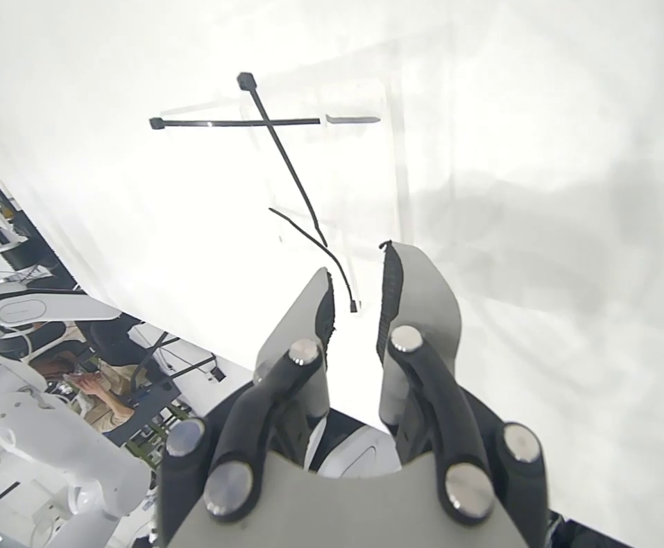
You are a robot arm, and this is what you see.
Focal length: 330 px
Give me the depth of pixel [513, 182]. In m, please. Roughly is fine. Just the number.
0.11
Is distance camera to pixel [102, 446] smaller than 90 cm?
yes
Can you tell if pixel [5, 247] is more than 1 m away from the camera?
yes
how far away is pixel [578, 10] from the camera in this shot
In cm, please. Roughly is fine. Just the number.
8
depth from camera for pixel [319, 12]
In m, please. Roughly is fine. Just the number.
0.12
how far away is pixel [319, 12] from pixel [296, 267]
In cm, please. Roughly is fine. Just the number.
14
